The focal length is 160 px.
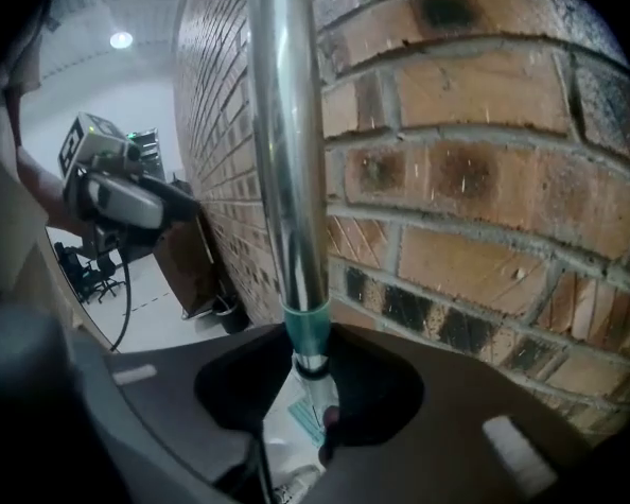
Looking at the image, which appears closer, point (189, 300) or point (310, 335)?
point (310, 335)

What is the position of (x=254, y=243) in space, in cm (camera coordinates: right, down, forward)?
(-16.4, -2.2, 41.4)

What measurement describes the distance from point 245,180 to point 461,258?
37.0 centimetres

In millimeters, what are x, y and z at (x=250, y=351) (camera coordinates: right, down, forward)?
(-29, 45, 63)

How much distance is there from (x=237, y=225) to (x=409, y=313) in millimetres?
515

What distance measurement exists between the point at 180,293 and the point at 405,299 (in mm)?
1473

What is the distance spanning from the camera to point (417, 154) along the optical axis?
0.088 metres

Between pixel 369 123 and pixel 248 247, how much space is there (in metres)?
0.454

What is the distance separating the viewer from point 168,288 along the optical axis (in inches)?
69.89

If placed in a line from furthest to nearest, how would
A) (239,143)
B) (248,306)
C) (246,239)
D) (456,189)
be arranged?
(248,306) > (246,239) > (239,143) > (456,189)

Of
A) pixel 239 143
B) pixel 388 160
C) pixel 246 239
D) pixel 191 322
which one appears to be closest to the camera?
pixel 388 160

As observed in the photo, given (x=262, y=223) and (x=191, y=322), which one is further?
(x=191, y=322)

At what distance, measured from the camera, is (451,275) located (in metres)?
0.101

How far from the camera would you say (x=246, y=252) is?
510mm

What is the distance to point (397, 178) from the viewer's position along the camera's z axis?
0.347ft

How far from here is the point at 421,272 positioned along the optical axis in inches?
4.71

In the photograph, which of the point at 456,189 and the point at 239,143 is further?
the point at 239,143

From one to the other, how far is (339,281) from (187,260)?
4.319 feet

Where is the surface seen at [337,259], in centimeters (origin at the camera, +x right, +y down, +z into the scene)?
(2.7, 0.9, 19.2)

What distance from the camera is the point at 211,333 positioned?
4.066 ft

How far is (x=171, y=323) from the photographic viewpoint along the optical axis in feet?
4.375

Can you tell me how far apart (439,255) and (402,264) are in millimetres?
33

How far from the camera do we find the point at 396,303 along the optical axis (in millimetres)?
151
